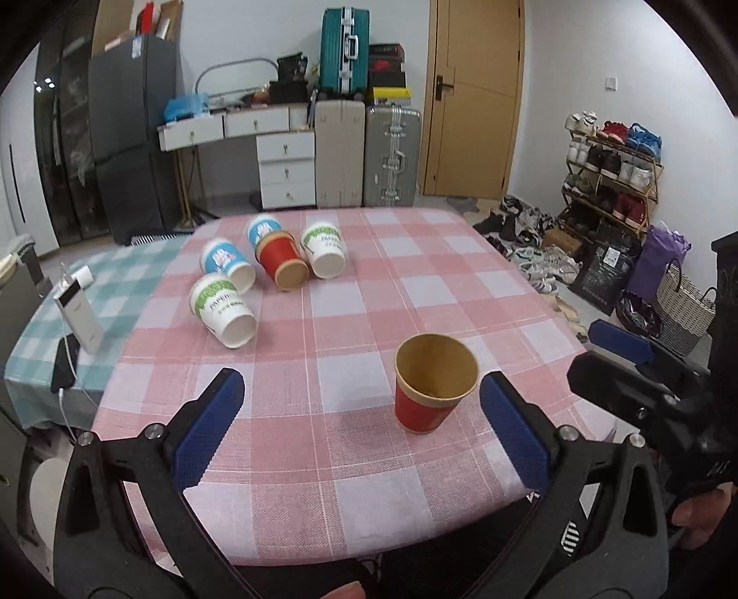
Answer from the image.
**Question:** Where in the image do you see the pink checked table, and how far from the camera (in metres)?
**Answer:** 415,267, 0.514 m

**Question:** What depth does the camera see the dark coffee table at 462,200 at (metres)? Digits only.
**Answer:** Not in this picture.

